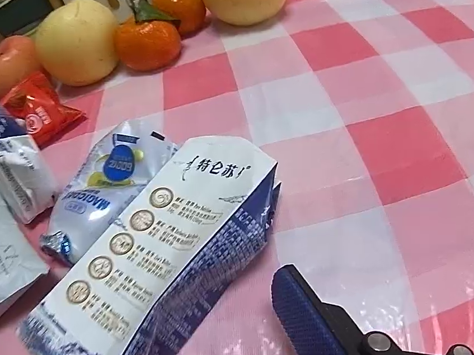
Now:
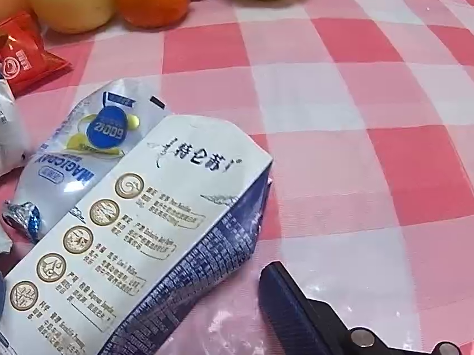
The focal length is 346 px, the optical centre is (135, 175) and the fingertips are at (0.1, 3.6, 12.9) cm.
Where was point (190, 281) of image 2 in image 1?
[212, 263]
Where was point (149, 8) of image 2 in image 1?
[145, 52]
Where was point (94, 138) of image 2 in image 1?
[109, 174]
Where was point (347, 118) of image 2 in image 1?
[327, 120]
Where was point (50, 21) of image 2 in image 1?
[61, 77]
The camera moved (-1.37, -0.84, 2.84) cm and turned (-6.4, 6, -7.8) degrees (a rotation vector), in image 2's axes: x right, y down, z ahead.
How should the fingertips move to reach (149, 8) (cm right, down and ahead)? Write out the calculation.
Match in image 1: (145, 52)
Lens distortion: noticeable, but triangulation still works here
Without the rotation = (145, 52) rotated by (6.4, -6, 7.8) degrees = (129, 7)
Parallax in x = 129 − 149 = -20 px
Pixels from centre = 129 − 135 = -6 px
Depth = (focal length × move right − pixels from centre × move ahead) / parallax = (346 × (-1.37) − (-6) × 2.84) / (-20) = (-474.02 − (-17.04)) / (-20) = -456.98 / (-20) = 22.8 cm
Right of the camera ≈ 1.0 cm
Down from the camera ≈ -12.0 cm
Offset = (right, down, depth) − fingertips = (1.0, -12.0, 22.8) − (0.1, 3.6, 12.9) = (0.9, -15.6, 9.9) cm
Between the fingers? no
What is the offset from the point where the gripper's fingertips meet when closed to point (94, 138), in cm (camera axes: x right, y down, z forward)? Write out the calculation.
Match in image 1: (109, 174)
Lens distortion: small
Without the rotation = (109, 174) rotated by (6.4, -6, 7.8) degrees = (75, 129)
Parallax in x = 75 − 94 = -19 px
Pixels from centre = 75 − 135 = -60 px
Depth = (focal length × move right − pixels from centre × move ahead) / parallax = (346 × (-1.37) − (-60) × 2.84) / (-19) = (-474.02 − (-170.4)) / (-19) = -303.62 / (-19) = 16.0 cm
Right of the camera = (x − centre x) × depth / focal length = (94 − 135) × 16.0 / 346 = -1.9 cm
Down from the camera = (y − centre y) × depth / focal length = (138 − 175) × 16.0 / 346 = -1.7 cm
Offset = (right, down, depth) − fingertips = (-1.9, -1.7, 16.0) − (0.1, 3.6, 12.9) = (-2.0, -5.3, 3.1) cm
Between the fingers? no
